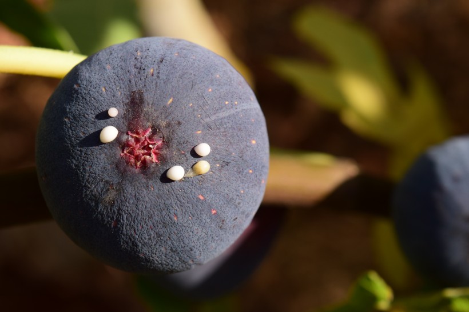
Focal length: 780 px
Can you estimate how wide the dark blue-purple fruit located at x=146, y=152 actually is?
Approx. 1.7 inches.

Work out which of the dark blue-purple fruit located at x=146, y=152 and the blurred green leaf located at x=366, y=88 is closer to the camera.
The dark blue-purple fruit.

